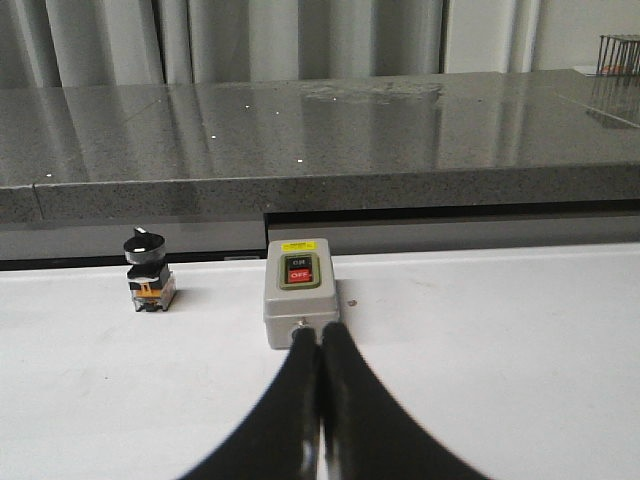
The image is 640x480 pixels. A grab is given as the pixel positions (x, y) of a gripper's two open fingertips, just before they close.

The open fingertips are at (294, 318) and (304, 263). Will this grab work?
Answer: No

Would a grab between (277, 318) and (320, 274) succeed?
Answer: No

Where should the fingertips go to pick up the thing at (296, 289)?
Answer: [[255, 297], [345, 291]]

